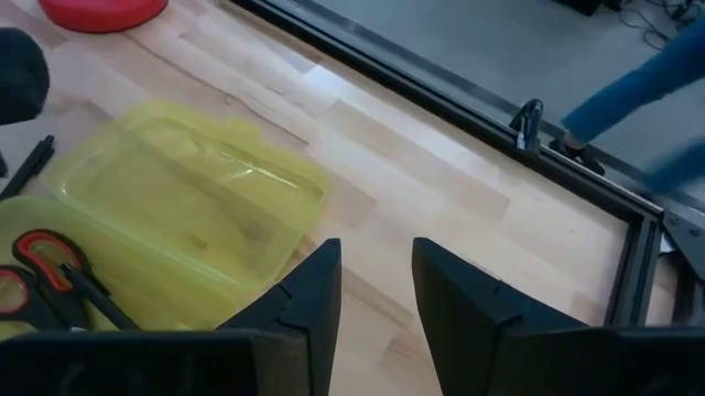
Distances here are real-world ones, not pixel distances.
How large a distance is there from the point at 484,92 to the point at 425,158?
180.0 centimetres

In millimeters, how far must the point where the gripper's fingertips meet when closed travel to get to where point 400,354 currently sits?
212

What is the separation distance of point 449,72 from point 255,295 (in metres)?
2.023

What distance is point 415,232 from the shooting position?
1.139 feet

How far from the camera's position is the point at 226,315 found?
28.8cm

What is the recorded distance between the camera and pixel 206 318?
28.4 cm

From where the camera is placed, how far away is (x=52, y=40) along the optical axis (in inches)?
16.71

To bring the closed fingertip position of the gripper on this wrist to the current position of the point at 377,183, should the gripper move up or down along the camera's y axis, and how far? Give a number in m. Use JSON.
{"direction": "up", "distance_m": 0.034}

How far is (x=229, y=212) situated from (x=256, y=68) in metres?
0.201

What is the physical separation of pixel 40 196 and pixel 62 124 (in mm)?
86

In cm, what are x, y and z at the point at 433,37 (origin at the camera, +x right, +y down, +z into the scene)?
(49.7, -98.1, 218.1)

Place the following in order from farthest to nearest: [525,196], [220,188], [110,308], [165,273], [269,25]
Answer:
[269,25] > [525,196] > [220,188] > [165,273] > [110,308]

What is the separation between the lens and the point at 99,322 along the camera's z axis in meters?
0.270

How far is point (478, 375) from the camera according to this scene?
0.066m

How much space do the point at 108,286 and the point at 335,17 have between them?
223.2 centimetres

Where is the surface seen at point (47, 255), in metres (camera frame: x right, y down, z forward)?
(-0.250, 0.047, 0.292)

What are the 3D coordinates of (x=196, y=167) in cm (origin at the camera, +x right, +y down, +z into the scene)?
(-15.5, -3.1, 35.7)

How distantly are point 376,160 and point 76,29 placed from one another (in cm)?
40.1

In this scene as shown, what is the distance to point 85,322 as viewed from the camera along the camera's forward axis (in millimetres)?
264

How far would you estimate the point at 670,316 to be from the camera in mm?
329

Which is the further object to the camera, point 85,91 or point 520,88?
point 520,88

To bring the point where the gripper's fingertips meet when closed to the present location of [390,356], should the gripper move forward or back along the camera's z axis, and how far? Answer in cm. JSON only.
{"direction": "forward", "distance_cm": 17.8}

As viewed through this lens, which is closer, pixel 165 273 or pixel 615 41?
pixel 165 273

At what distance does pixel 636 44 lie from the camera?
2.371 meters

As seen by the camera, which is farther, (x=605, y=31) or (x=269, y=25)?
(x=605, y=31)

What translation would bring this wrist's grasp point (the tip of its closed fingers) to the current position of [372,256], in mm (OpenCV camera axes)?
(8, 35, 221)

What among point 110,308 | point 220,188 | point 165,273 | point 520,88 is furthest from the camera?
point 520,88
